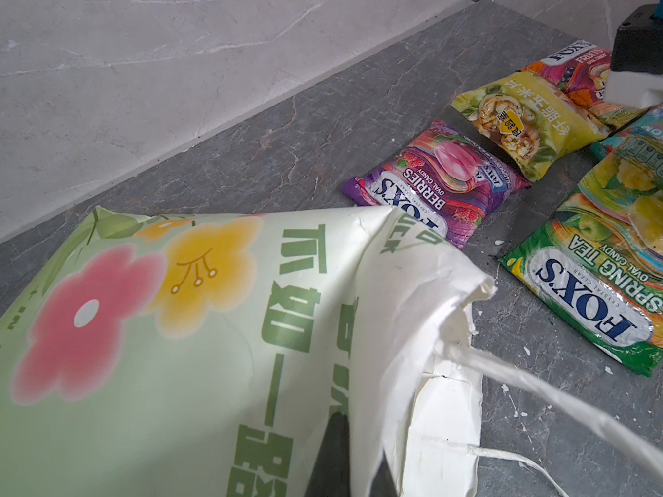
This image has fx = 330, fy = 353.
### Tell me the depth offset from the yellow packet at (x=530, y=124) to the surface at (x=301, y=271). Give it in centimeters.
approx. -21.9 centimeters

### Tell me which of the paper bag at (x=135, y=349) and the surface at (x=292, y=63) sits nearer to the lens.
the paper bag at (x=135, y=349)

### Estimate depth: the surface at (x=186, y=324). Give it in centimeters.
approx. 12.8 centimeters

